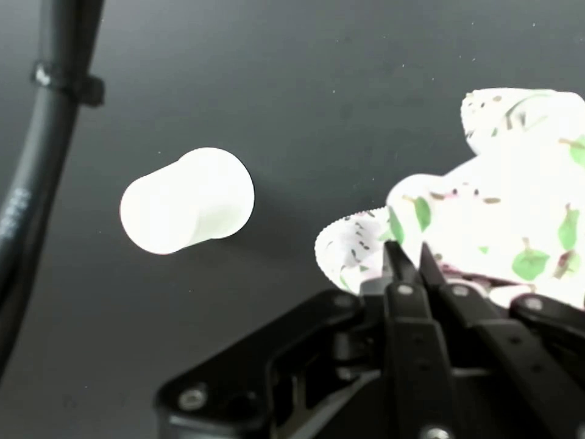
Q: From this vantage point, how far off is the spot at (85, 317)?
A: 513 millimetres, roughly.
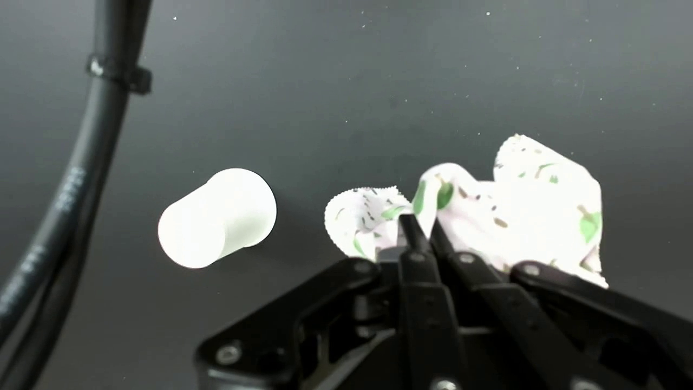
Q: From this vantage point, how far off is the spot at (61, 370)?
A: 518 millimetres, roughly.
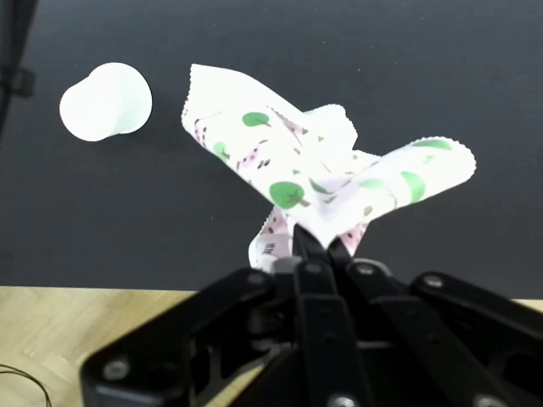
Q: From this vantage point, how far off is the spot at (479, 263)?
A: 655 millimetres, roughly.
